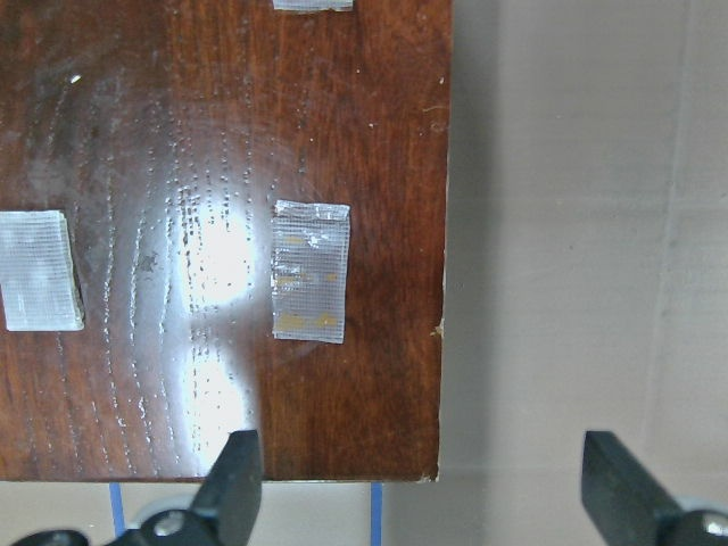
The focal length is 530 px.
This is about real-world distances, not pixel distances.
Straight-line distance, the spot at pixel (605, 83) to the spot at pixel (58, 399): 16.3 inches.
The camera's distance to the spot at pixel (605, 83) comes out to 15.8 inches.
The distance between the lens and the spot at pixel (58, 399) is 9.3 inches.
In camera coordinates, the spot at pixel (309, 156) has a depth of 8.5 inches.
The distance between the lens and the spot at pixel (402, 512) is 18.7 inches.
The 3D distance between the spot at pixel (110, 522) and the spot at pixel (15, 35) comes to 16.6 inches.
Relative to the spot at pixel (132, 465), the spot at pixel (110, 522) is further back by 8.9 inches.
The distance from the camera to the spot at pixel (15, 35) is 8.2 inches.
